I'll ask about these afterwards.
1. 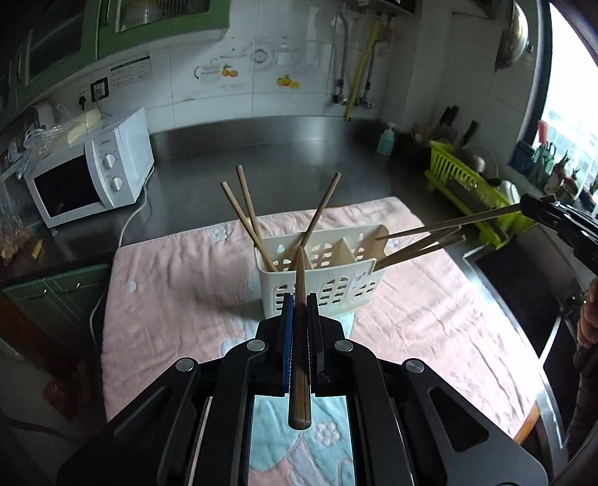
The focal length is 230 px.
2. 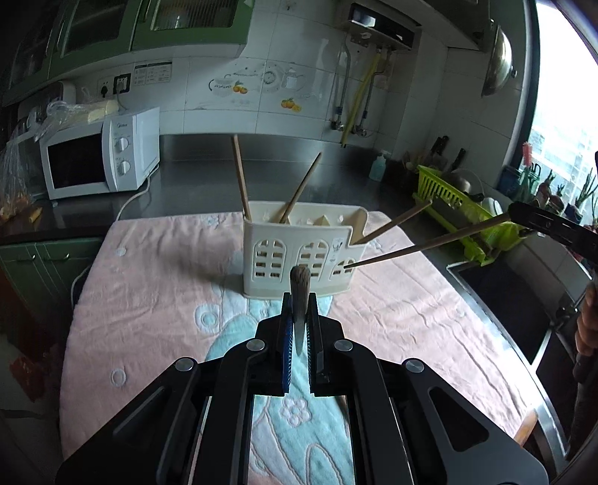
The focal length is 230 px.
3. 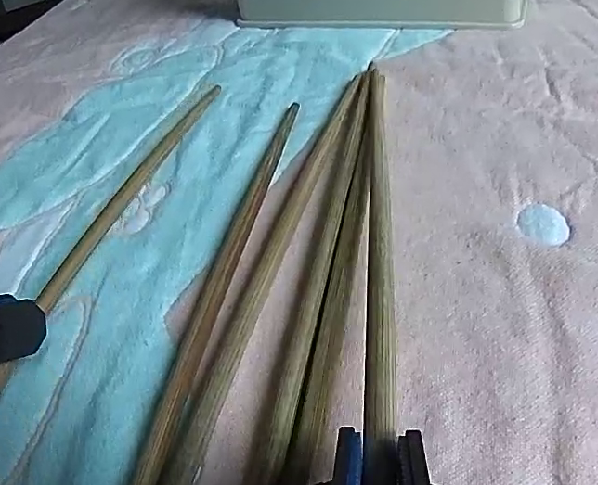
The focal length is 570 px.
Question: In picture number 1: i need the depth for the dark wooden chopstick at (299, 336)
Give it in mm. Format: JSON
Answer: {"result_mm": 99}

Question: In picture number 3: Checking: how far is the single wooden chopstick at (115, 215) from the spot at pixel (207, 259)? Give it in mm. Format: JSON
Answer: {"result_mm": 61}

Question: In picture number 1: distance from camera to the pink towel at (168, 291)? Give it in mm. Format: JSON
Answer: {"result_mm": 372}

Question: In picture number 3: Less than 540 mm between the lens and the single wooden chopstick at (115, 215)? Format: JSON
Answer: {"result": true}

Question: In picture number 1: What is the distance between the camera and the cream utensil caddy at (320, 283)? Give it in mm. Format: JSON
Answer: {"result_mm": 291}

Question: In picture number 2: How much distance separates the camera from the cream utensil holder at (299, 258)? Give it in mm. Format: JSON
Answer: {"result_mm": 331}

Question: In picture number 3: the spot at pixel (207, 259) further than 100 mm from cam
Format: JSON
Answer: {"result": true}

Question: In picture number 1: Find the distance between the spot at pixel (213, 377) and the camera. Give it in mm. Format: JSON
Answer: {"result_mm": 69}

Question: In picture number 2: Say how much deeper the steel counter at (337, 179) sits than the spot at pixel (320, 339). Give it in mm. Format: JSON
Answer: {"result_mm": 885}

